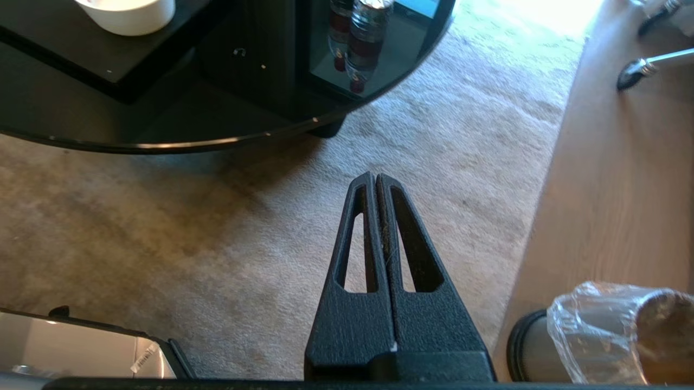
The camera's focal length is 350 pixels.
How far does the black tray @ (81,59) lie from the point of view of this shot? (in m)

Its depth is about 0.419 m.

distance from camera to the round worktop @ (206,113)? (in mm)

Approximately 420 mm.

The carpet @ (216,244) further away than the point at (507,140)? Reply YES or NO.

NO

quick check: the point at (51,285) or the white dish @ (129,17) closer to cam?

Should be the white dish @ (129,17).

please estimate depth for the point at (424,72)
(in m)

Depth: 1.093 m.

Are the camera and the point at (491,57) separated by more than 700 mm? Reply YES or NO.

YES

